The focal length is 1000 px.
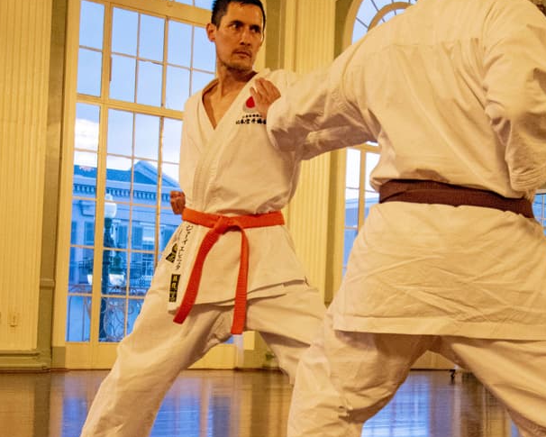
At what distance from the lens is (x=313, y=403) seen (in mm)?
2084

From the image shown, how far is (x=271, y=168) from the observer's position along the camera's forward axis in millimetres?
2646

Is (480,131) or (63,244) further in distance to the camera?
(63,244)

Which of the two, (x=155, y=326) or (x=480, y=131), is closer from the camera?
(x=480, y=131)

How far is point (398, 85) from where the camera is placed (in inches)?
80.3

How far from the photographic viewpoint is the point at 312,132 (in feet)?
7.79

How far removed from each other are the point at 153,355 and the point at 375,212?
835mm

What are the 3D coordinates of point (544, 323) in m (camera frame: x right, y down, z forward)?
(0.52, 0.20, 1.90)

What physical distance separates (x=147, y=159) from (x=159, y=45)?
3.42ft

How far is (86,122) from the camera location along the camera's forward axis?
8.54 m

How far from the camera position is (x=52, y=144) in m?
8.18

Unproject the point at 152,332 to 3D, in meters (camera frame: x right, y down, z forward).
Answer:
(-0.32, 0.30, 2.63)

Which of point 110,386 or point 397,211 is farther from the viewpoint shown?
point 110,386

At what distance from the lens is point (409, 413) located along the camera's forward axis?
5471 mm

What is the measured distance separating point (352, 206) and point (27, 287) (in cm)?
378

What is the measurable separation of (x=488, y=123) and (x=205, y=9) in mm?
7604

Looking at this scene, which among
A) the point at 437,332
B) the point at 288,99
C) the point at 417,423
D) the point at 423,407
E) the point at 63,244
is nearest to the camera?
the point at 437,332

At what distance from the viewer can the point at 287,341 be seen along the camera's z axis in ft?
8.59

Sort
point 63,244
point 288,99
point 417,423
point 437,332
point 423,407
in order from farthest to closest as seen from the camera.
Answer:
point 63,244 > point 423,407 > point 417,423 > point 288,99 > point 437,332

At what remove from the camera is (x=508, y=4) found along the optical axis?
6.35ft

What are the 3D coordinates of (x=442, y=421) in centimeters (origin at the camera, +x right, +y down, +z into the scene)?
(88, 105, 512)

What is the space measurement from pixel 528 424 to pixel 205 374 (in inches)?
258

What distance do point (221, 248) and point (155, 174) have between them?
252 inches
